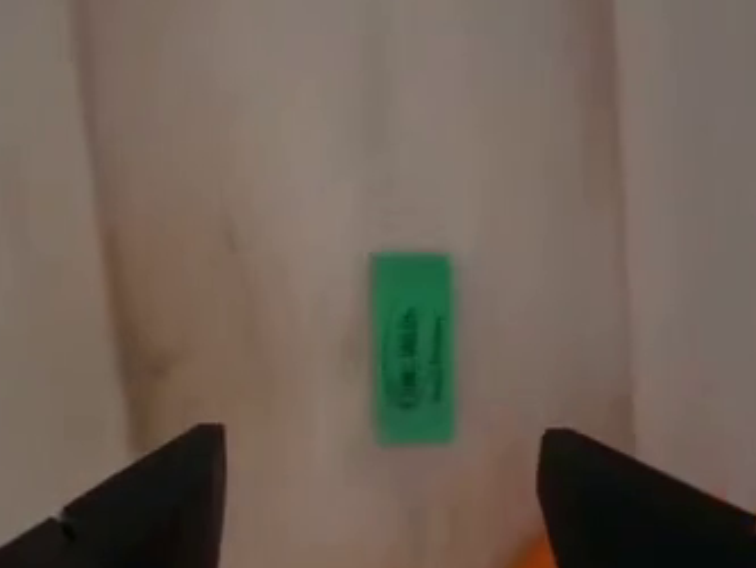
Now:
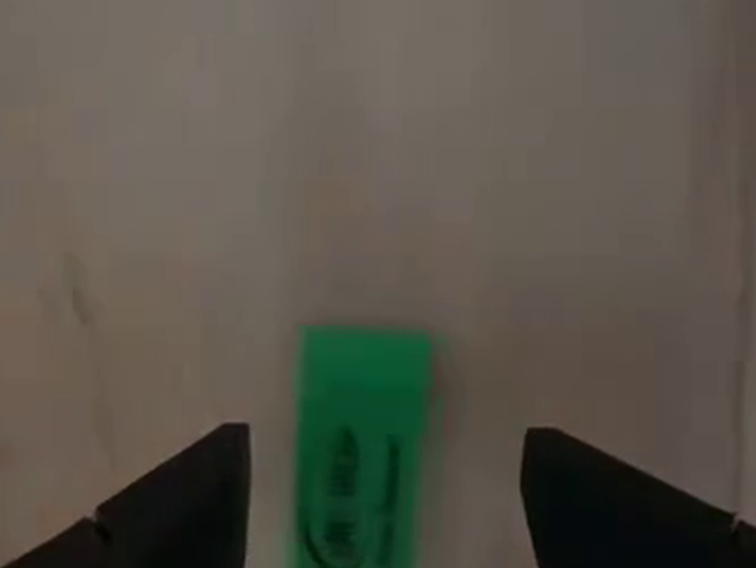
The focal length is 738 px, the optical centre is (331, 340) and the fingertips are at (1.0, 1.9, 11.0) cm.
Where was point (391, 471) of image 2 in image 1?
[436, 336]
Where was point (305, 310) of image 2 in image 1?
[370, 239]
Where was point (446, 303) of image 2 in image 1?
[456, 231]
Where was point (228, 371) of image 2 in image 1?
[327, 283]
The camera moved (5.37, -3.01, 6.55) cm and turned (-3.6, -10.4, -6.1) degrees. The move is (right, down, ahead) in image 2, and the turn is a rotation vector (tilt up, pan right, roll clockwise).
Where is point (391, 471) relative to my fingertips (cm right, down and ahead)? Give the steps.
Same point in image 1: (436, 336)
Lens distortion: small
Corrected for the turn = (436, 336) rotated by (3.6, 10.4, 6.1) degrees = (580, 307)
Shift in x = 580 - 391 = 189 px
Pixels from centre = 580 - 331 = 249 px
Depth = (focal length * move right - pixels from centre * move ahead) / shift = (738 * 5.37 - 249 * 6.55) / 189 = (3963.06 - 1630.95) / 189 = 2332.11 / 189 = 12.3 cm
Right of the camera = (x - centre x) * depth / focal length = (391 - 331) * 12.3 / 738 = 1.0 cm
Down from the camera = (y - centre y) * depth / focal length = (471 - 340) * 12.3 / 738 = 2.2 cm
Offset = (right, down, depth) - fingertips = (1.0, 2.2, 12.3) - (1.0, 1.9, 11.0) = (0.0, 0.3, 1.3) cm
Between the fingers? maybe
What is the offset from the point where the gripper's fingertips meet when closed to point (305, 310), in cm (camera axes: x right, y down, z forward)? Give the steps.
Same point in image 1: (370, 239)
Lens distortion: small
Corrected for the turn = (370, 239) rotated by (3.6, 10.4, 6.1) degrees = (522, 200)
Shift in x = 522 - 305 = 217 px
Pixels from centre = 522 - 331 = 191 px
Depth = (focal length * move right - pixels from centre * move ahead) / shift = (738 * 5.37 - 191 * 6.55) / 217 = (3963.06 - 1251.05) / 217 = 2712.01 / 217 = 12.5 cm
Right of the camera = (x - centre x) * depth / focal length = (305 - 331) * 12.5 / 738 = -0.4 cm
Down from the camera = (y - centre y) * depth / focal length = (310 - 340) * 12.5 / 738 = -0.5 cm
Offset = (right, down, depth) - fingertips = (-0.4, -0.5, 12.5) - (1.0, 1.9, 11.0) = (-1.4, -2.4, 1.5) cm
Between the fingers? no
